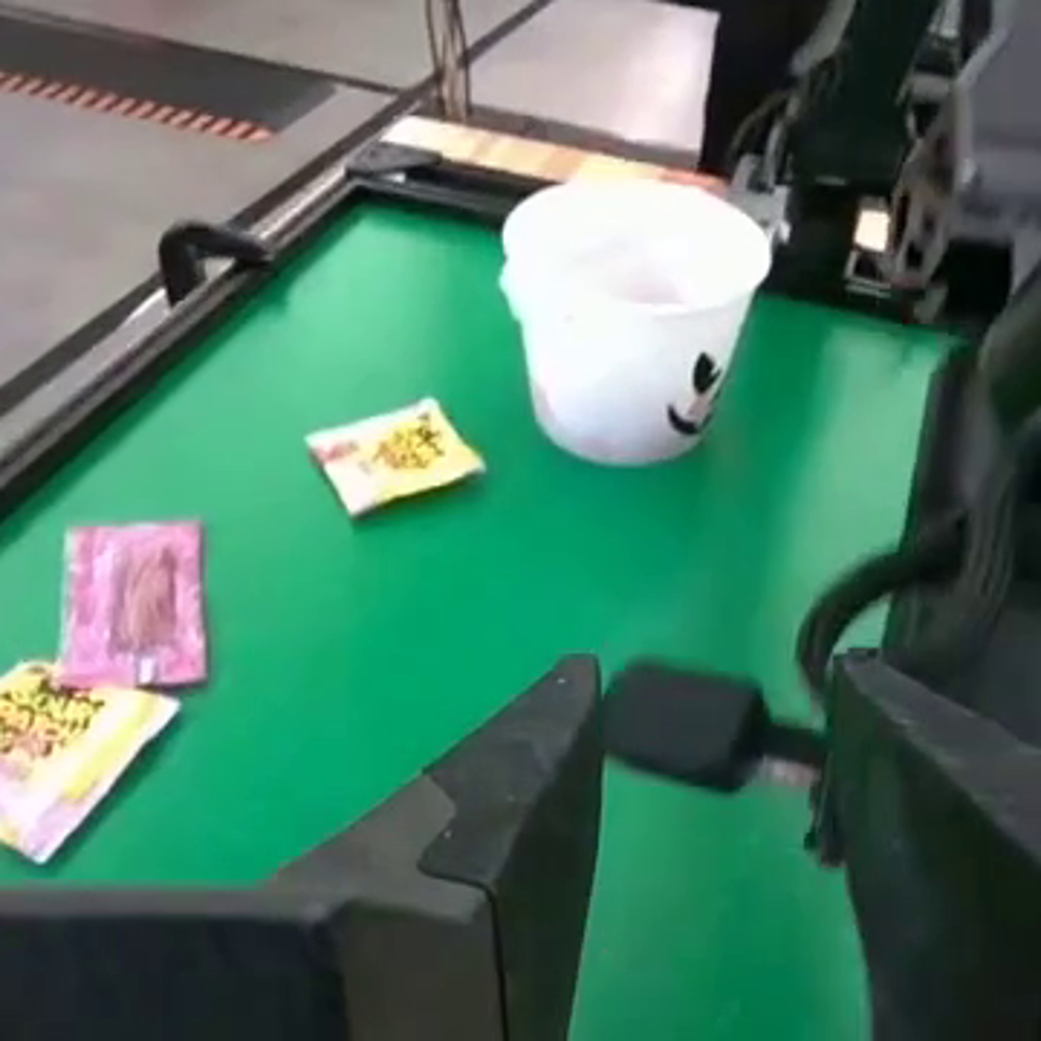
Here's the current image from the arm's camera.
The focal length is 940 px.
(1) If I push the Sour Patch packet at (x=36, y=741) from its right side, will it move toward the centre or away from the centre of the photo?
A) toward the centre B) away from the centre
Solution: B) away from the centre
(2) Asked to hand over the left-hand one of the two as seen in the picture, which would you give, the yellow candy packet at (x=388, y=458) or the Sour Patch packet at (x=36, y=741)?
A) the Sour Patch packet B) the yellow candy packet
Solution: A) the Sour Patch packet
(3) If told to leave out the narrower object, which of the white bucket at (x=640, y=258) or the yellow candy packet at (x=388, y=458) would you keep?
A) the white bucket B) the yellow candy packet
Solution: A) the white bucket
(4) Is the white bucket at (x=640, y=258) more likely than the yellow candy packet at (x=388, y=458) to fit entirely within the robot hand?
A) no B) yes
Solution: A) no
